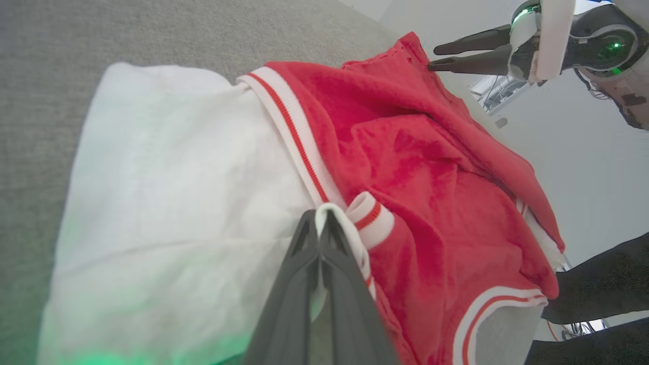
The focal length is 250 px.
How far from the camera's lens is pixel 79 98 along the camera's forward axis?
9.1 cm

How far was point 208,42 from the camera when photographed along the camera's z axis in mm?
141

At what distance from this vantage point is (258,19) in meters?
0.179

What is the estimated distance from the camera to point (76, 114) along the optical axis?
3.48 inches

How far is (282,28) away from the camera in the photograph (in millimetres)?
190

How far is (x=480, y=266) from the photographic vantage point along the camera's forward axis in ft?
0.597
